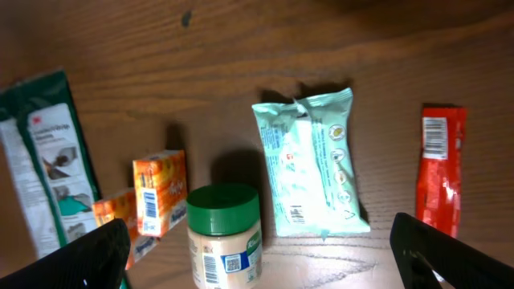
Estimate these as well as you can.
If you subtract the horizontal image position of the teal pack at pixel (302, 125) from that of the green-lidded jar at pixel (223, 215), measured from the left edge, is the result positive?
no
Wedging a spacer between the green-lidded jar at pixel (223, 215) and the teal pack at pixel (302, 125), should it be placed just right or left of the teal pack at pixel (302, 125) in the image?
left
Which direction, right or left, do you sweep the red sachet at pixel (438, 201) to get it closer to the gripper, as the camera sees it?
left
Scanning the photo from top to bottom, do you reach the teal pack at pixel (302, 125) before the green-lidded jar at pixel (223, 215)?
yes
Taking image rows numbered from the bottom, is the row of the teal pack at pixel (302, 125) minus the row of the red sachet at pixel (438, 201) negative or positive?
positive
